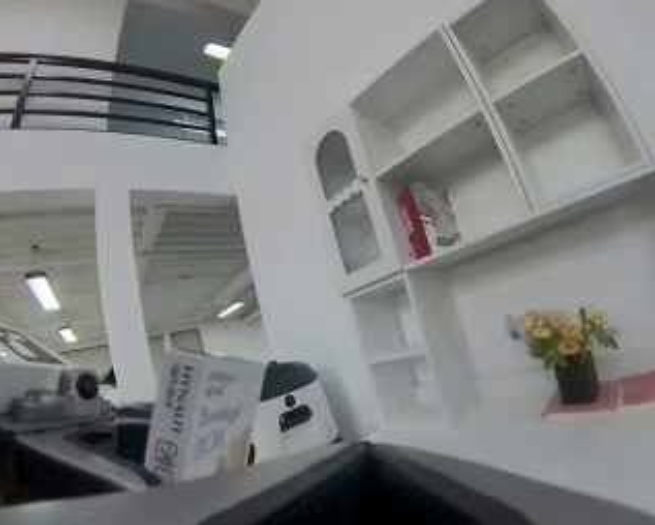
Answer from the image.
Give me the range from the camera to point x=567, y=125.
The depth is 0.73 m.

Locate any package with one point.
x=205, y=414

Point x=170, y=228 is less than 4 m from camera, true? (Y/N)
Y

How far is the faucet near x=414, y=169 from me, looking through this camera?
I can't see the faucet here.

